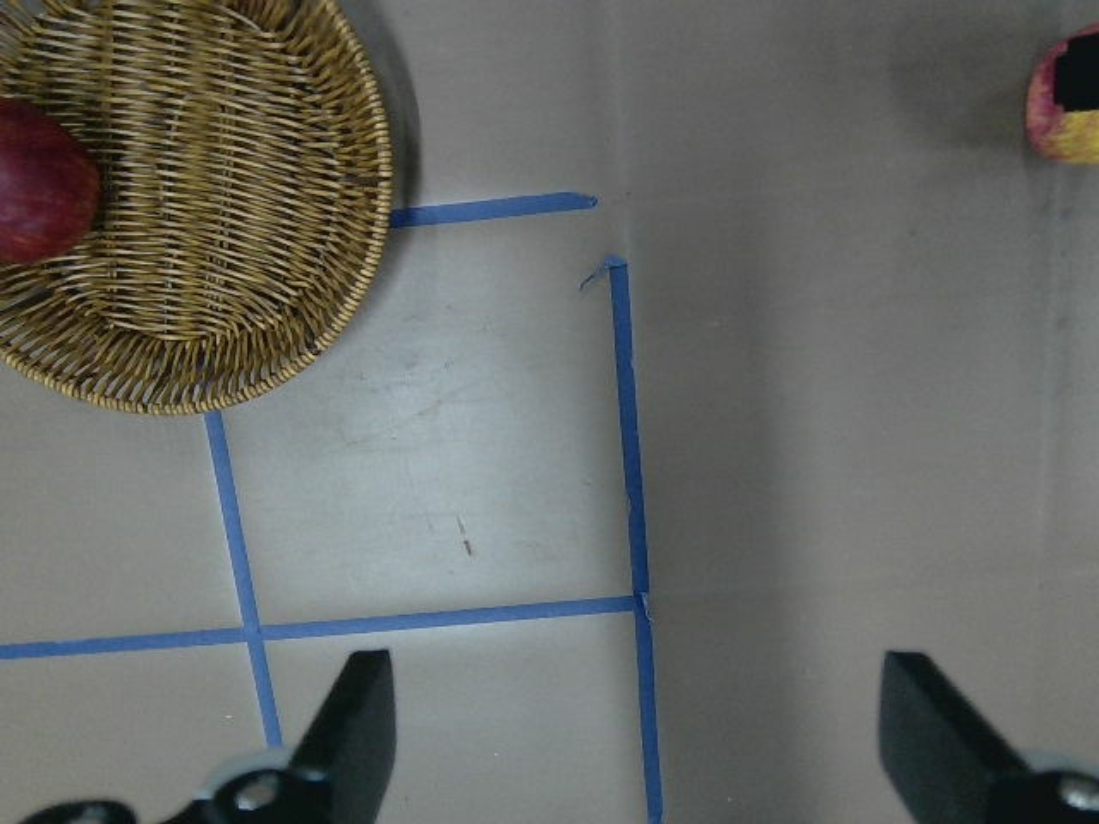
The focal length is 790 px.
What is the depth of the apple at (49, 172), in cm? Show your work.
Physical size ≈ 6.7 cm
Opposite edges: (49, 117), (49, 258)
Size in pixels = 258 - 117 = 141 px
Distance = focal length · physical size / size in pixels = 790 · 6.7 / 141 = 37.5 cm
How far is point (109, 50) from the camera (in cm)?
40.3
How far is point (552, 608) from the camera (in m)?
0.482
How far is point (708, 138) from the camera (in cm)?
42.2
